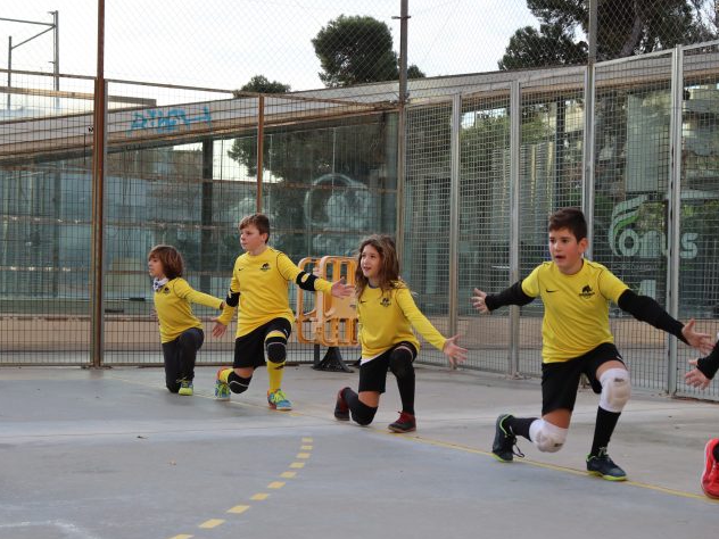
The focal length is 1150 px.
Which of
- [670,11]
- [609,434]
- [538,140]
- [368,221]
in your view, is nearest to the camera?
[609,434]

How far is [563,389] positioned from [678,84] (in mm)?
5505

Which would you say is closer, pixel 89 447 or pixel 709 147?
pixel 89 447

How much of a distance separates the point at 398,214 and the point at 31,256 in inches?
193

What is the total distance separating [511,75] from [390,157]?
3202mm

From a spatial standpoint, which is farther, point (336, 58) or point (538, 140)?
point (336, 58)

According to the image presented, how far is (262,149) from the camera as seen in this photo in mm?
14739

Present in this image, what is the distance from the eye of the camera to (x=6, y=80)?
13338mm

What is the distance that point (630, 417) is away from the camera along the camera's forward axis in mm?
9649

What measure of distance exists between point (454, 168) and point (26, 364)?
5.79 m

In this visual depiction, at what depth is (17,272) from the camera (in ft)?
45.8

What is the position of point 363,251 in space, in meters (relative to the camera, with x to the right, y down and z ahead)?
(0.03, -0.14, 9.04)

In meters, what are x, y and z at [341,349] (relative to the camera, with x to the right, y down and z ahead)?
(-0.25, 1.14, 16.29)

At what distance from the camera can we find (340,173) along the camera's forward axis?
15.6m

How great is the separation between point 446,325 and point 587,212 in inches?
125

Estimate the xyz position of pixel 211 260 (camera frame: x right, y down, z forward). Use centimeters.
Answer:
(-188, -11, 1456)

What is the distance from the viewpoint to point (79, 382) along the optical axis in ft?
39.4

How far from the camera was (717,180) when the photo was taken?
436 inches

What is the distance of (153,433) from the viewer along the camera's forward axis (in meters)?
8.15

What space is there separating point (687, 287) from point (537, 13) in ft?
48.0

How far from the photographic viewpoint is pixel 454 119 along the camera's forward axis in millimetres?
14647

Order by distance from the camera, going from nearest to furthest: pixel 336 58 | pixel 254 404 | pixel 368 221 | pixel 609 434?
1. pixel 609 434
2. pixel 254 404
3. pixel 368 221
4. pixel 336 58

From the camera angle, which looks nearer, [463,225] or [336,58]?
[463,225]
